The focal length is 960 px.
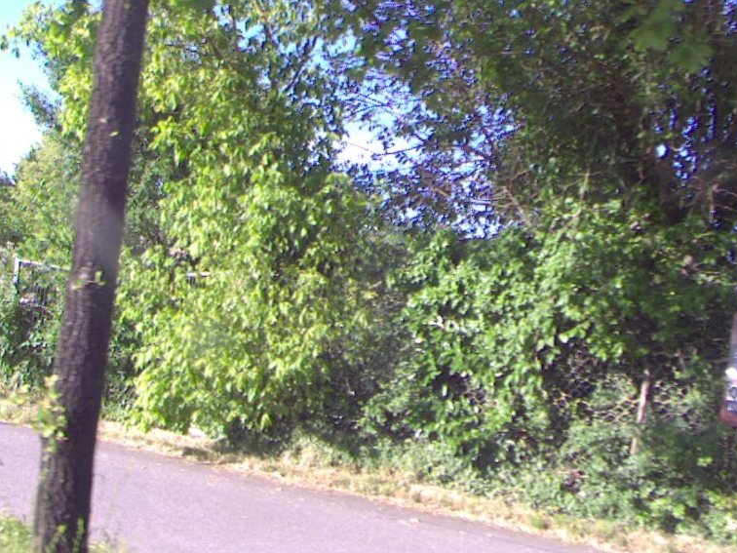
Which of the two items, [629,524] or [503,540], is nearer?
[503,540]

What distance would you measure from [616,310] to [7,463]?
16.5 ft

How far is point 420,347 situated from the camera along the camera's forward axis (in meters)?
9.09

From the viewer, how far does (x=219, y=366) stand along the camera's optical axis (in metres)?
8.58

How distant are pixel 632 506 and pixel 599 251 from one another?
2.01 metres

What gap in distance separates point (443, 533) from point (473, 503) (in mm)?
994

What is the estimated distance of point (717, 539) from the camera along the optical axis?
23.7 ft

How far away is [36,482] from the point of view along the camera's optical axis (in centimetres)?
700

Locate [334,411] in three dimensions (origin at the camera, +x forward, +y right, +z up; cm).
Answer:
(884, -31, -120)

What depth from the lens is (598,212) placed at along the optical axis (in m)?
8.74

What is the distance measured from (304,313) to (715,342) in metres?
3.58

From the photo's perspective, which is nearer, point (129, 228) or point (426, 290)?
point (129, 228)

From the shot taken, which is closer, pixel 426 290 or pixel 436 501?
pixel 436 501

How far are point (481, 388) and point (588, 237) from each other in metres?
1.48

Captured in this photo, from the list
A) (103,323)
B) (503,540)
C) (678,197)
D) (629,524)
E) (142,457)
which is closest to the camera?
(103,323)

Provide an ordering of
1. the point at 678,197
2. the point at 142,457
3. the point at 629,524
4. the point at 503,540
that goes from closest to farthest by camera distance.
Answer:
the point at 503,540, the point at 629,524, the point at 678,197, the point at 142,457

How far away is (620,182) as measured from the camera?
326 inches

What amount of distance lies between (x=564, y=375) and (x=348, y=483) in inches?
82.4

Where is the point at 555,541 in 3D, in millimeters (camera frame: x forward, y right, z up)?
(7108, 1382, -1899)

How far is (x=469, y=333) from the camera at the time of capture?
27.5 feet

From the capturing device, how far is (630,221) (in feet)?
28.6

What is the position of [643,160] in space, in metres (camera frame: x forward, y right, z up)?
(8.45, 2.34, 0.94)

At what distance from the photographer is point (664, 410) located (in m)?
7.74
